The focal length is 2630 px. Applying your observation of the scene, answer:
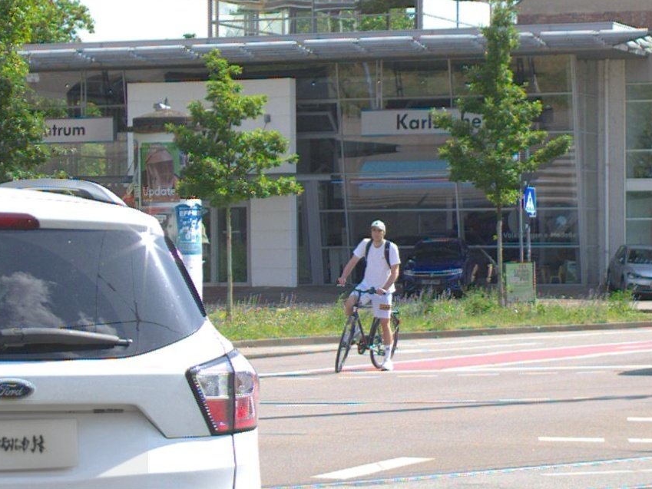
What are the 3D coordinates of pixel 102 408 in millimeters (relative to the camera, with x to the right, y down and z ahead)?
(-545, 396, 6397)

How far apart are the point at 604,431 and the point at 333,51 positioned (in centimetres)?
5710

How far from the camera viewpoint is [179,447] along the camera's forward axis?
654 centimetres

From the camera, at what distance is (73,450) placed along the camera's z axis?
647 cm

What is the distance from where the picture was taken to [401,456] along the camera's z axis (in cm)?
1835

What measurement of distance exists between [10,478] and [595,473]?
11.1m

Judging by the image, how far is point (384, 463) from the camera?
58.2ft

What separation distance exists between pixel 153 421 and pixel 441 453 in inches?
497

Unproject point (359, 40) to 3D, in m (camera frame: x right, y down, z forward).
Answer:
(0.93, -5.78, 75.04)

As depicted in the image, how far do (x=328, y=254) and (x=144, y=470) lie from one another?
7327 cm

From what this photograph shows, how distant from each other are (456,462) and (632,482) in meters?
1.78

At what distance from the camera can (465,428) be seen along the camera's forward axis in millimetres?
20605

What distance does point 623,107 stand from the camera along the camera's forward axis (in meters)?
77.8

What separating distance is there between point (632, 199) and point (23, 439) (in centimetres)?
7203

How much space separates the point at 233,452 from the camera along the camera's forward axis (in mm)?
6596

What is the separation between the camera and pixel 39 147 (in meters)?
59.3

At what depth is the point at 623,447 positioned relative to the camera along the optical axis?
19050 millimetres

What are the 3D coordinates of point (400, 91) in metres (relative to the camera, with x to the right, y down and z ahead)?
(2.20, -4.48, 77.96)
